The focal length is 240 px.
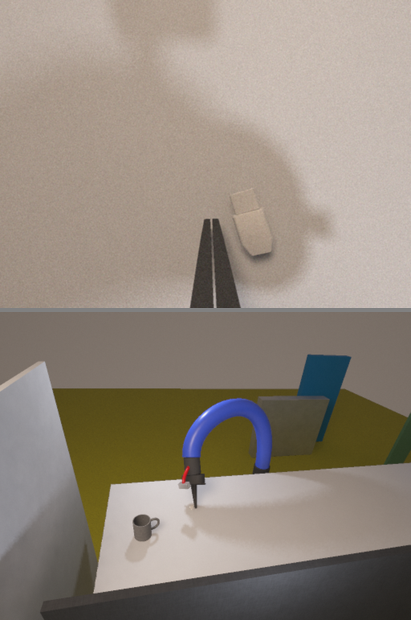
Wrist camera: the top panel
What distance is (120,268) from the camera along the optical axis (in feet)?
0.478

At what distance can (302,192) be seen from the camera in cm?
11.3

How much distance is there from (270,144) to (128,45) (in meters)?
0.106

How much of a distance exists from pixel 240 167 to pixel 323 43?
0.226 ft

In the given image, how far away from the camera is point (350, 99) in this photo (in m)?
0.107

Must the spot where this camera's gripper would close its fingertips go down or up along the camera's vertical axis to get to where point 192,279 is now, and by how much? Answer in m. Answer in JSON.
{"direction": "down", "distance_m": 0.032}

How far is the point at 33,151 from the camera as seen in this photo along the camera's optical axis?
0.577 feet

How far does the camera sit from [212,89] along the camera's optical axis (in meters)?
0.130

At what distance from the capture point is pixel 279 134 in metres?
0.117

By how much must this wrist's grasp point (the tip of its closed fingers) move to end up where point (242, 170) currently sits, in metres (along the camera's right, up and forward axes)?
(0.016, 0.027, 0.002)

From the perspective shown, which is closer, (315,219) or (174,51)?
(315,219)

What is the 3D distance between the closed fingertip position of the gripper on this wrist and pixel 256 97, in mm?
67

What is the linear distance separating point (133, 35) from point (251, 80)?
81 mm

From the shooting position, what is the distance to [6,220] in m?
0.183

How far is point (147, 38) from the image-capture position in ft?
0.478

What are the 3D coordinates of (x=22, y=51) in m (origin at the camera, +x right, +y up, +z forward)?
(-0.139, 0.078, 0.184)

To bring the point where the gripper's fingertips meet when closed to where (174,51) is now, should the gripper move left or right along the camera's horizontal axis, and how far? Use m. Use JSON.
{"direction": "left", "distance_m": 0.021}

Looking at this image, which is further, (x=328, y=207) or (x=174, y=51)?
(x=174, y=51)

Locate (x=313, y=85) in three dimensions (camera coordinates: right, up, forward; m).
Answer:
(0.050, 0.032, 0.113)

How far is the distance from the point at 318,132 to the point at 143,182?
0.097m

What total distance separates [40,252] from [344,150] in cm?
20.0

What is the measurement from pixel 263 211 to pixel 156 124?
0.076m

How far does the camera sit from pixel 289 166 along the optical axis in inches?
4.53

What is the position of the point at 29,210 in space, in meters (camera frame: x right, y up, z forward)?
(-0.127, -0.041, 0.175)
